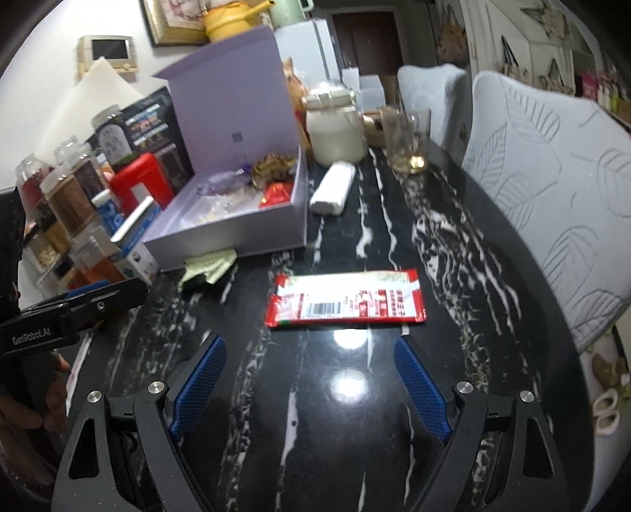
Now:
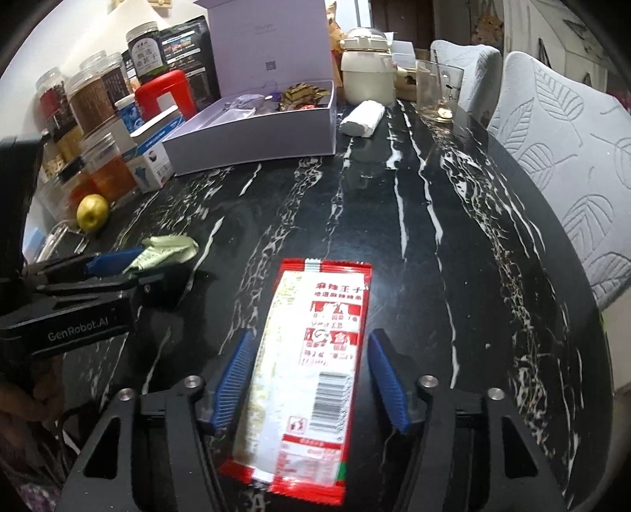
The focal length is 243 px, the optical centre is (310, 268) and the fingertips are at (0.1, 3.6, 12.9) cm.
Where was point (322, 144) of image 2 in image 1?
[292, 238]
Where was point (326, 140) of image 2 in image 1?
[295, 233]
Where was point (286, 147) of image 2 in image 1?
[259, 243]
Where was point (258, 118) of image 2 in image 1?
[227, 220]
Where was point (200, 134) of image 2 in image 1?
[177, 236]
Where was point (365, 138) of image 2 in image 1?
[336, 216]
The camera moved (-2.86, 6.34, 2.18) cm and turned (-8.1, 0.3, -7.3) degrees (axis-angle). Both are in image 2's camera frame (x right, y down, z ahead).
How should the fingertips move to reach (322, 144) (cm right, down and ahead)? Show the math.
Match in image 1: (292, 238)
Lens distortion: too large to triangulate
Depth by eye ≈ 24.8 cm
Right of the camera ≈ 1.4 cm
Down from the camera ≈ -14.0 cm
From the fingertips = (right, down, depth) − fingertips = (1.4, -14.0, 24.8) − (0.1, 3.6, 12.9) = (1.3, -17.6, 11.9) cm
Is that point where the fingertips would close? no
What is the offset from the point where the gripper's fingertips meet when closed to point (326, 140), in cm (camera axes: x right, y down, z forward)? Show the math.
Match in image 1: (295, 233)
Lens distortion: too large to triangulate
Depth by eye ≈ 24.3 cm
Right of the camera ≈ 1.8 cm
Down from the camera ≈ -14.3 cm
From the fingertips = (right, down, depth) − fingertips = (1.8, -14.3, 24.3) − (0.1, 3.6, 12.9) = (1.7, -17.9, 11.4) cm
Is that point where the fingertips would close? no
